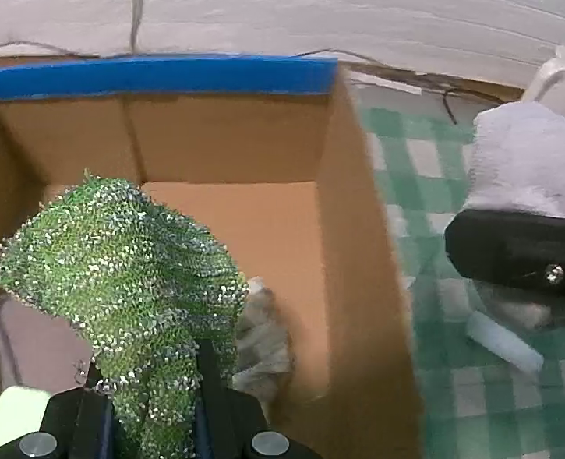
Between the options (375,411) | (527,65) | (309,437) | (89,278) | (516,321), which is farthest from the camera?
(527,65)

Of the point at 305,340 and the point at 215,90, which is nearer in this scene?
the point at 215,90

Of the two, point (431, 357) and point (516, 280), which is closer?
point (516, 280)

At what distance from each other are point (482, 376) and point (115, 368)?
294mm

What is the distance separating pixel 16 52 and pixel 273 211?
854mm

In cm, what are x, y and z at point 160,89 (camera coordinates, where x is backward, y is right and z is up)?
(-26.4, -6.9, 8.2)

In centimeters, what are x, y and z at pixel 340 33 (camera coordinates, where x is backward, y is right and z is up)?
(-93.3, 13.9, 39.8)

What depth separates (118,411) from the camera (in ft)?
0.280

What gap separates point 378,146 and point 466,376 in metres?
0.188

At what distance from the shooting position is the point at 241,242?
32.0 centimetres

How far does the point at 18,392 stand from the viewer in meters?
0.216

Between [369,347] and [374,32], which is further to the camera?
[374,32]

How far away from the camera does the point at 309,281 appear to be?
0.311 meters

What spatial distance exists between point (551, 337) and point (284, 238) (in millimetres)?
241

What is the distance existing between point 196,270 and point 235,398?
35 millimetres

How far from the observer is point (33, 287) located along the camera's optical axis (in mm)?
103

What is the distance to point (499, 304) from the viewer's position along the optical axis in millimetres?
122

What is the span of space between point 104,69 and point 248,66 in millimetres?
83

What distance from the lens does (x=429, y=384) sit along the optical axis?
0.289m

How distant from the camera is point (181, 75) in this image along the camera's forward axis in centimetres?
25.6

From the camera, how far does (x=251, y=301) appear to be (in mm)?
250

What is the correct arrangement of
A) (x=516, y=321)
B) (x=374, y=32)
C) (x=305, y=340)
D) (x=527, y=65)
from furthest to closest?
(x=527, y=65) > (x=374, y=32) > (x=305, y=340) > (x=516, y=321)

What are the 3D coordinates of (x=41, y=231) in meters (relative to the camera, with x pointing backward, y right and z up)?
(-0.097, -0.053, -0.001)
